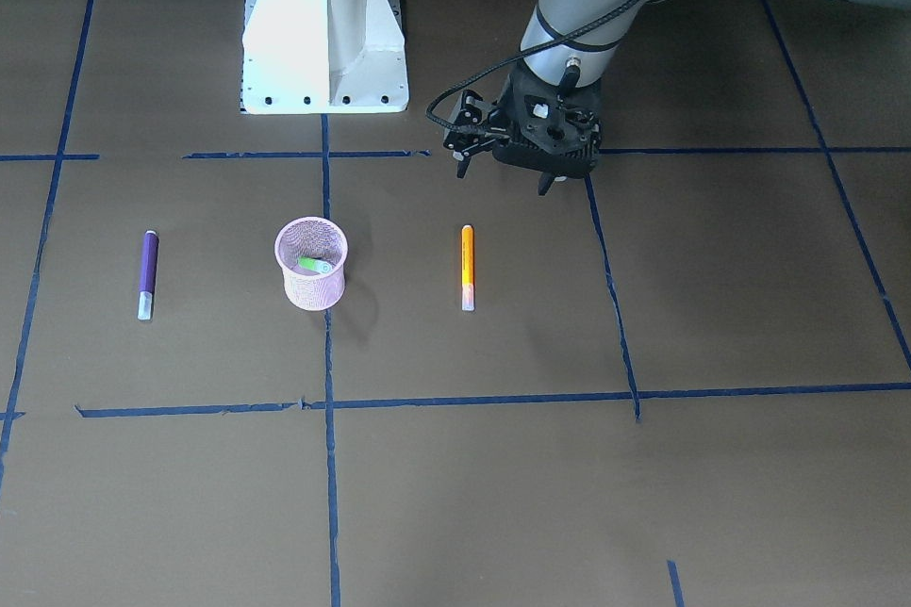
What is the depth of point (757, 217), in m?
0.983
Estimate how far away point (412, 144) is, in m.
1.015
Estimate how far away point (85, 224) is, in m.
0.924
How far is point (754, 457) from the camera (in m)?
0.830
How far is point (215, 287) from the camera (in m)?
0.893
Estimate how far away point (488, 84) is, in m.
1.071
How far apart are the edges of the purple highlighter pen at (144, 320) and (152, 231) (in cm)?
13.3
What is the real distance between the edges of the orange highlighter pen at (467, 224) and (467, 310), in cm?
13.1
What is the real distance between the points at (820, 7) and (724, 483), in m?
0.940
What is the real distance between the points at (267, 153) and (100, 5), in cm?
42.1
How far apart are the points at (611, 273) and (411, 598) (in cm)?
52.1
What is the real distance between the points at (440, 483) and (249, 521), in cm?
23.5
